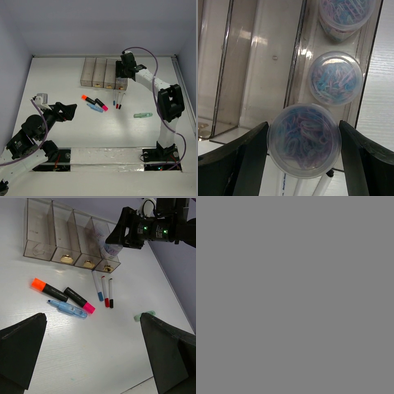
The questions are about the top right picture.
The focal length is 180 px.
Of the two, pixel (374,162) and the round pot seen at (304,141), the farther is the round pot seen at (304,141).
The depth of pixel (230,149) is 8.9 centimeters.
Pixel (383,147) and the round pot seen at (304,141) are 6.4 centimeters apart.
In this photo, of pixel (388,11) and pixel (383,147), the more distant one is pixel (388,11).
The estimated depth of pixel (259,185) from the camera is 12.0 centimeters.
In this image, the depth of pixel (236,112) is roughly 25.7 centimeters.
